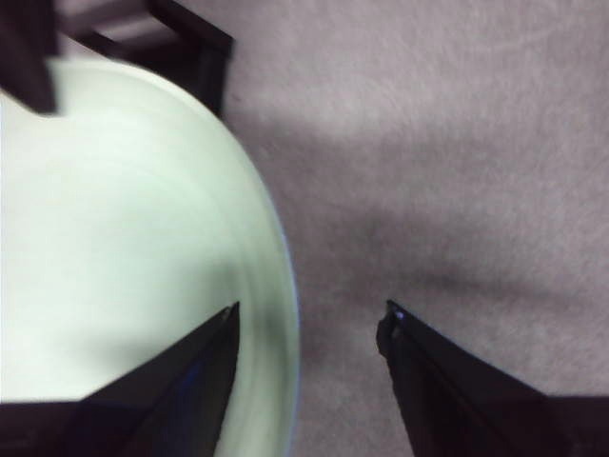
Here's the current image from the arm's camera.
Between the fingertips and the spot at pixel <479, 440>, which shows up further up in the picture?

The fingertips

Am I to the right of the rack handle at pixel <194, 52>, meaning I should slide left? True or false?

True

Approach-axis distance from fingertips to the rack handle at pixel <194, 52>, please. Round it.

Roughly 10 inches

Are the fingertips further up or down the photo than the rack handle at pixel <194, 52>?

Down

